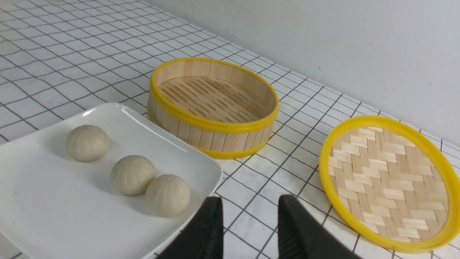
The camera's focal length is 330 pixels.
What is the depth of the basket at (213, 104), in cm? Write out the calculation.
True size ≈ 22.3 cm
Opposite edges: (155, 70), (269, 136)
Size in the image = √((269 − 155)² + (136 − 70)²) = 132 px
Distance = focal length × true size ÷ size in the image = 330 × 22.3 ÷ 132 = 55.8 cm
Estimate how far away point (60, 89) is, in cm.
56.5
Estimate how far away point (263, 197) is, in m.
0.458
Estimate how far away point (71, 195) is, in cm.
39.1
